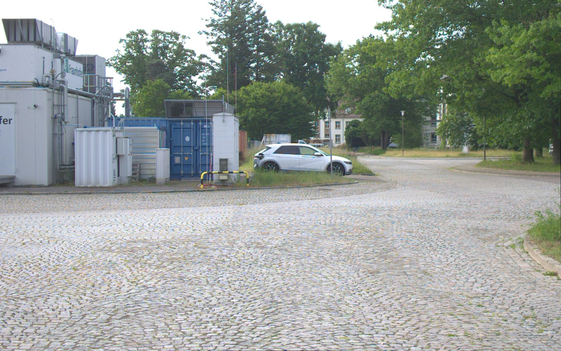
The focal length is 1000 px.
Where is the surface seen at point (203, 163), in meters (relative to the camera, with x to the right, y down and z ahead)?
(-3.10, -0.32, 41.40)

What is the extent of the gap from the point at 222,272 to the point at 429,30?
46606 millimetres

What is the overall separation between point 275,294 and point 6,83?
2700 centimetres

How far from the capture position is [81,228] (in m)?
18.4

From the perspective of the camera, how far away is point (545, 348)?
7928 millimetres

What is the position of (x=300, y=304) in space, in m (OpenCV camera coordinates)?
(0.22, 1.30, 9.97)

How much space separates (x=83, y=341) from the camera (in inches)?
319

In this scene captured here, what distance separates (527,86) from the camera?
54498 mm

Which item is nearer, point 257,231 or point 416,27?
point 257,231

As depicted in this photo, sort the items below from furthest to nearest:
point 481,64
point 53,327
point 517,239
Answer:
point 481,64 > point 517,239 > point 53,327

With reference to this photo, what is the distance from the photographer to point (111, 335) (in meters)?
8.32

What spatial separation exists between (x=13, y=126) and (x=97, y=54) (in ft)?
32.7

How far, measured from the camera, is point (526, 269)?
45.4 feet

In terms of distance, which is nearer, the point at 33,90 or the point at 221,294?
the point at 221,294

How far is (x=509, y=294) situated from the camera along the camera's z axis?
11.2 metres

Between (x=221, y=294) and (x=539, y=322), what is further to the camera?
(x=221, y=294)

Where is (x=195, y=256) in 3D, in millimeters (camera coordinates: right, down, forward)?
(-1176, 1178, 14091)

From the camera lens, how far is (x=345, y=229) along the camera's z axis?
19.0m

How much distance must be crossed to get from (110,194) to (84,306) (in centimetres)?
2390

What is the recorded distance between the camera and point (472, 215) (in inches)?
928

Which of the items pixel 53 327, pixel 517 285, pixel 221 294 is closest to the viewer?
pixel 53 327

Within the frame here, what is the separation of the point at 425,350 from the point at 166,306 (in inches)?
121

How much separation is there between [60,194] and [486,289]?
23.3m
